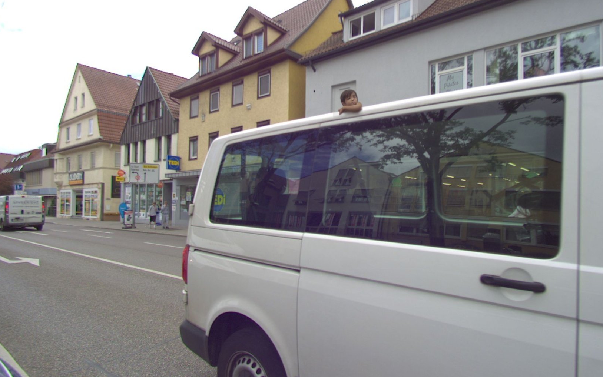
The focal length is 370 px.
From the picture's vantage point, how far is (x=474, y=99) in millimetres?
1524

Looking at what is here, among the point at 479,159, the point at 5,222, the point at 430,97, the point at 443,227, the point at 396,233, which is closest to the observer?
the point at 479,159

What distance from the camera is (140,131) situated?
28.8 meters

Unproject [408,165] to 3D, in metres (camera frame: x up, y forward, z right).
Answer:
(0.09, 1.51, 0.44)

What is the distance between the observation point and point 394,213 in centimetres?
346

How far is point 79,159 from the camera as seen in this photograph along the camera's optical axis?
37885mm

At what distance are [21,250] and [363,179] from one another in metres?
13.9

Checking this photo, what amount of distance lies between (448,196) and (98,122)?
38167 millimetres

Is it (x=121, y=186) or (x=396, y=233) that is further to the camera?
(x=121, y=186)

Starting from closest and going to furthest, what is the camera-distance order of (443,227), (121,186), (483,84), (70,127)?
(483,84), (443,227), (121,186), (70,127)

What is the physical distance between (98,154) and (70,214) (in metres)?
9.04

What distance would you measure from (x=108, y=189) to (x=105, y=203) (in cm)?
128

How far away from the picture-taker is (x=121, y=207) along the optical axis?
29724 mm

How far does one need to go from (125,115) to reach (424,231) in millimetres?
38054

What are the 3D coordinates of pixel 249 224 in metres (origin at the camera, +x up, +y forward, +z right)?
(-0.28, 2.89, -0.40)

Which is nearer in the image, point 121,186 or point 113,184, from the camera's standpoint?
point 121,186

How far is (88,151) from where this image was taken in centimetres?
3606

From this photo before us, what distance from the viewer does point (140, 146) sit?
95.1ft

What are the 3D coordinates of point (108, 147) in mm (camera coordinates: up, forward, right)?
(3591, 34009, -17626)

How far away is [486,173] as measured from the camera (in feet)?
4.47

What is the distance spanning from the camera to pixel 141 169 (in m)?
23.2

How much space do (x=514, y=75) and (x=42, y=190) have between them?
223 feet

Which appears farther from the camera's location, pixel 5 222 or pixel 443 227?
pixel 5 222
